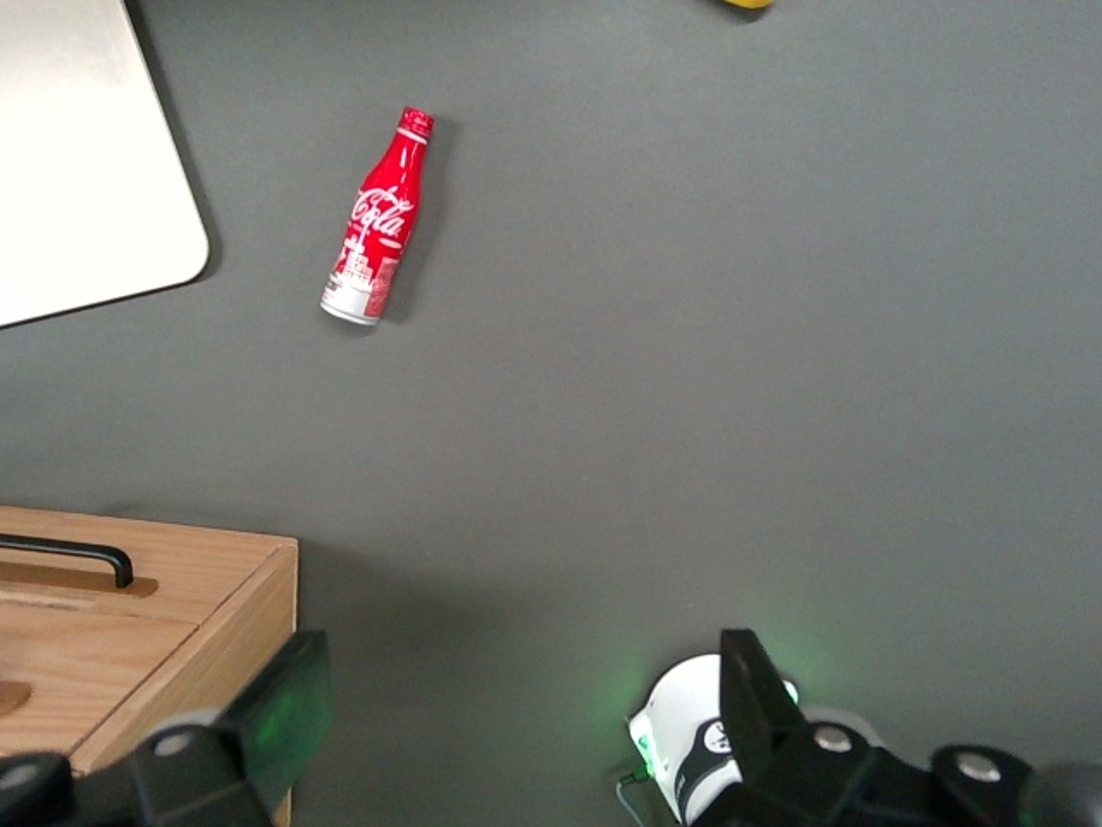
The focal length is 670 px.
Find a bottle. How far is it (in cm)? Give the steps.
Pixel: (379, 217)
Edge pixels: (347, 321), (419, 111)
Size in pixels = √((419 - 347)² + (321 - 111)²) = 222 px
True size ≈ 18.8 cm
Distance from the camera = focal length × true size / size in pixels = 670 × 18.8 / 222 = 56.7 cm
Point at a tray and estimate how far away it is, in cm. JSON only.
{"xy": [80, 173], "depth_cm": 58.9}
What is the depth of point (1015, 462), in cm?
68.4
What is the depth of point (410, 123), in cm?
55.6
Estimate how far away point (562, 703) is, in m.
0.740
